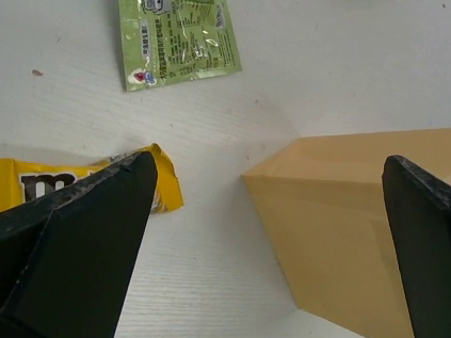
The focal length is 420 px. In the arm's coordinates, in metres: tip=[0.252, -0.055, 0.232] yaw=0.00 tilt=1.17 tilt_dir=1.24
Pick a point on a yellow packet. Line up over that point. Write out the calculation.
Yellow packet: pixel (18, 181)
Where the gripper would land: (106, 176)
Error right in the picture ~ -0.060 m
Error up in the picture ~ -0.005 m
Picture right, in the arm's axes = (cos(yaw), sin(yaw)) = (cos(0.00), sin(0.00)) = (1.000, 0.000)
Picture up, in the arm's axes = (-sin(yaw), cos(yaw)) = (0.000, 1.000)
Move = error right * picture right + error up * picture up = -0.060 * (1.000, 0.000) + (-0.005) * (0.000, 1.000) = (-0.060, -0.005) m
Goal = tip + move = (0.252, -0.055) + (-0.060, -0.005) = (0.192, -0.060) m
Length of the move = sqrt((-0.060)**2 + (-0.005)**2) = 0.060 m
Lined up before moving (within 0.02 m)? 0.060 >= 0.02, so no
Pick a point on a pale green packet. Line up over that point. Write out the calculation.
Pale green packet: pixel (177, 34)
Where the gripper would land: (106, 176)
Error right in the picture ~ 0.044 m
Error up in the picture ~ 0.118 m
Picture right, in the arm's axes = (cos(yaw), sin(yaw)) = (cos(0.00), sin(0.00)) = (1.000, 0.000)
Picture up, in the arm's axes = (-sin(yaw), cos(yaw)) = (0.000, 1.000)
Move = error right * picture right + error up * picture up = 0.044 * (1.000, 0.000) + 0.118 * (0.000, 1.000) = (0.044, 0.118) m
Goal = tip + move = (0.252, -0.055) + (0.044, 0.118) = (0.296, 0.063) m
Length of the move = sqrt(0.044**2 + 0.118**2) = 0.126 m
Lined up before moving (within 0.02 m)? 0.126 >= 0.02, so no
